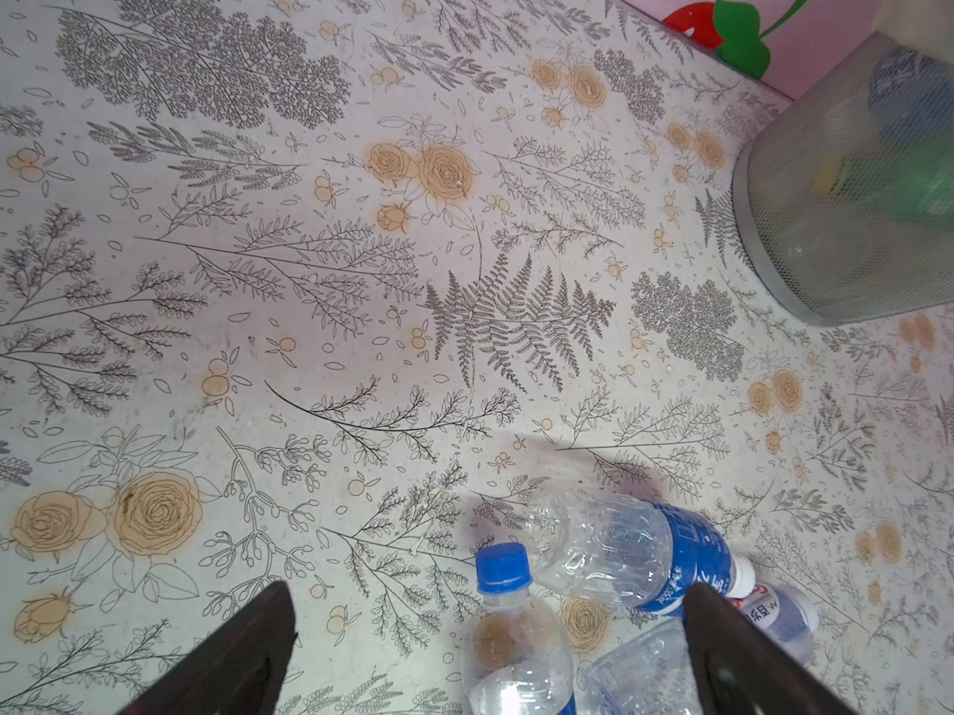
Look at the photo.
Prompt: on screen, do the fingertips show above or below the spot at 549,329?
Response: below

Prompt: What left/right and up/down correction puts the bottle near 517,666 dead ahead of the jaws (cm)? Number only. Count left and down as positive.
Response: -1.2, +13.6

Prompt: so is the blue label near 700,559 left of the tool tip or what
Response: no

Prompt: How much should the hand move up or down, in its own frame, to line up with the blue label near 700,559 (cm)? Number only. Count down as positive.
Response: +11.1

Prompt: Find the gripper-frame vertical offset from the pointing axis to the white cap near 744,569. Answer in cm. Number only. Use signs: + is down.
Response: +14.4

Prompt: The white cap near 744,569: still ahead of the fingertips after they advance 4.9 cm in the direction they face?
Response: yes

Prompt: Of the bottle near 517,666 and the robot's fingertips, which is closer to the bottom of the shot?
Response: the bottle near 517,666

